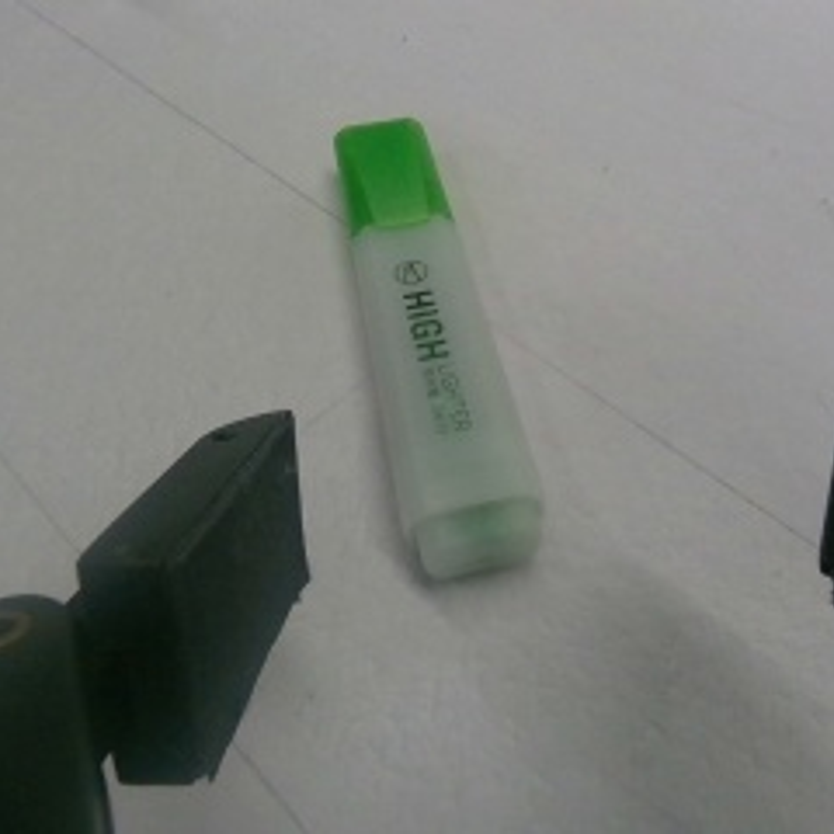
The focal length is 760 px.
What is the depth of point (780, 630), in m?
0.132
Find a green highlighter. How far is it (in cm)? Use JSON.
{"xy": [467, 495], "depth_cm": 13.1}
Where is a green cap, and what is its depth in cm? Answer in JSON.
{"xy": [387, 165], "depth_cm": 18.2}
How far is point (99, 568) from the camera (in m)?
0.064
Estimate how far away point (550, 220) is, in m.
0.191
